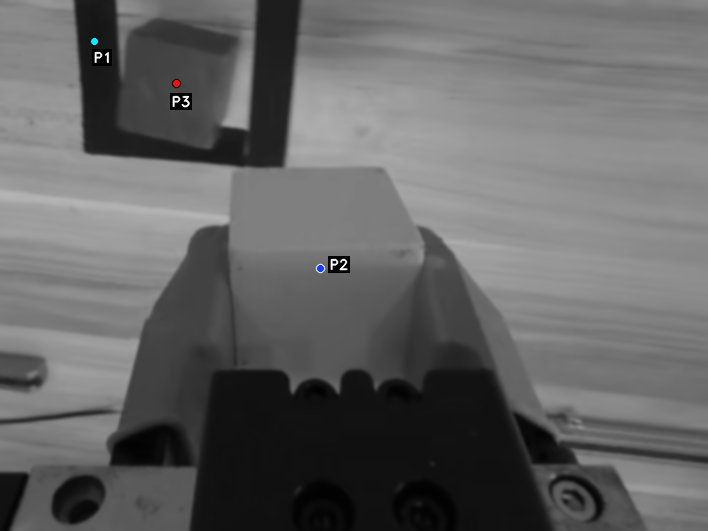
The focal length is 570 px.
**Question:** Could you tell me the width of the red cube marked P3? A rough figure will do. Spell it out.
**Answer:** Four centimetres

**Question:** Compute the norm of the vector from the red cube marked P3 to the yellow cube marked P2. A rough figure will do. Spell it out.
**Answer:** Thirteen centimetres

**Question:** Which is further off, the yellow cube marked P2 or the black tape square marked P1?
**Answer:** The black tape square

